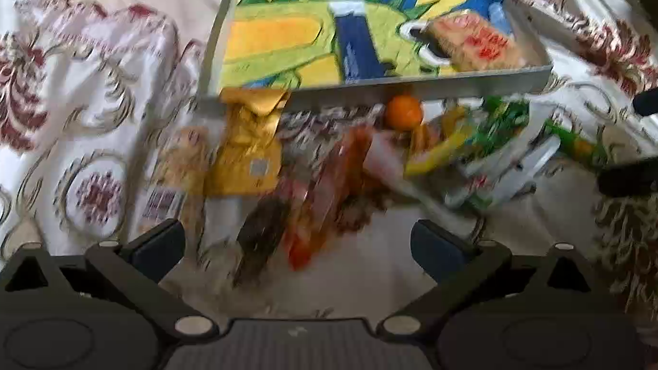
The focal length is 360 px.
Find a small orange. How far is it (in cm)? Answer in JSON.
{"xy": [403, 109], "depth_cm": 29.8}
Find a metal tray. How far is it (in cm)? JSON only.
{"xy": [533, 77], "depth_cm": 28.9}
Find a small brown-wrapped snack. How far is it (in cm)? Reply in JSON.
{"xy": [472, 42], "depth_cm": 33.3}
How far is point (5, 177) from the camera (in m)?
0.226
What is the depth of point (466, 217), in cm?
21.8
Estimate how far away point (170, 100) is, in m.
0.359
